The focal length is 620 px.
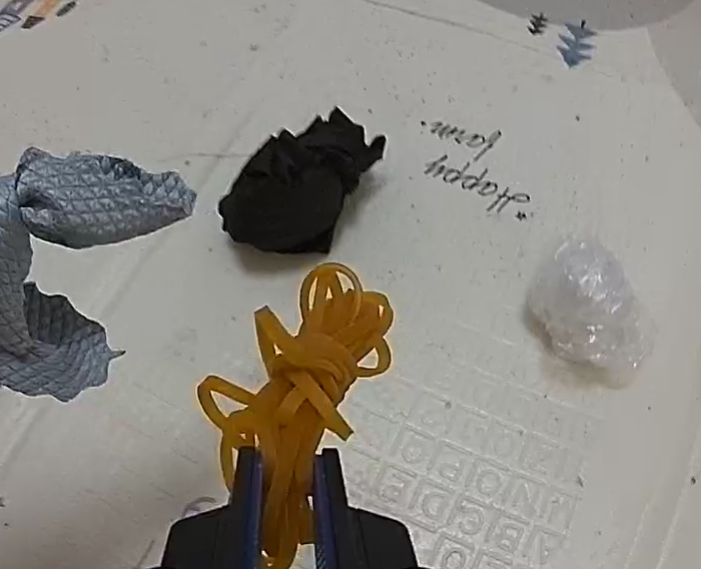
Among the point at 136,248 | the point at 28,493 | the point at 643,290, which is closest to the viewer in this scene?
the point at 28,493

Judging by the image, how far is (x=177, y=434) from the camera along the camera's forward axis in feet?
1.183

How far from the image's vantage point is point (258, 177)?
0.362 m

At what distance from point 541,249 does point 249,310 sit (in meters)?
0.204

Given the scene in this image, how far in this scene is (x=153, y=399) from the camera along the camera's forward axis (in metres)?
0.373

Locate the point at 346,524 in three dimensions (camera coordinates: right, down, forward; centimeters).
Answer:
(0.0, 4.0, 9.8)

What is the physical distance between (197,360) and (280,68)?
0.277 metres

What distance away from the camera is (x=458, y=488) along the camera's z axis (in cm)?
33.7

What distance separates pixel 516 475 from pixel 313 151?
235mm

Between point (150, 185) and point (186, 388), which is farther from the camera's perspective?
point (186, 388)

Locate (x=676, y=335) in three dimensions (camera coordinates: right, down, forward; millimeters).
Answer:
(222, 32, 376)

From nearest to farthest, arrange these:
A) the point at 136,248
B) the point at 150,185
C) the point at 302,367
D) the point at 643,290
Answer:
the point at 302,367 → the point at 150,185 → the point at 643,290 → the point at 136,248

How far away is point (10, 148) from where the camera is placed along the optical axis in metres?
0.506

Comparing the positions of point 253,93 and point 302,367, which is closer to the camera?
point 302,367

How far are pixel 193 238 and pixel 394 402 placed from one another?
0.187 metres

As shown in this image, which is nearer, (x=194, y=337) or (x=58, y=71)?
(x=194, y=337)

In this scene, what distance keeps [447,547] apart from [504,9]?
1.622ft

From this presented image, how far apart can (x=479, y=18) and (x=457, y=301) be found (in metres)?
0.313

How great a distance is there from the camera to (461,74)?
0.506 meters

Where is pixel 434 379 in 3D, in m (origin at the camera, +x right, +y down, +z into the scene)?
(0.052, 0.057, 0.372)

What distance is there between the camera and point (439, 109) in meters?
0.486

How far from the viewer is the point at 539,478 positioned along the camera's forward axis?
13.24 inches

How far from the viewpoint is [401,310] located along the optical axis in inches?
15.68
